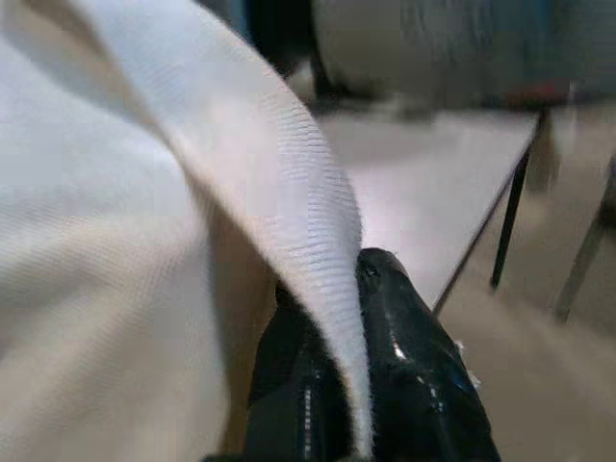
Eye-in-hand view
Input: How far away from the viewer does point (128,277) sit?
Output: 7.3 cm
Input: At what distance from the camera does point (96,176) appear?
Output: 7.9 cm
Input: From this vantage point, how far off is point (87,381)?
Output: 7.6 cm
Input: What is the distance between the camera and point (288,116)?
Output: 7.6 cm
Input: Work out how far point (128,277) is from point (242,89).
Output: 4.3 cm
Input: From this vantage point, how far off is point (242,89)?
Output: 8.0 cm
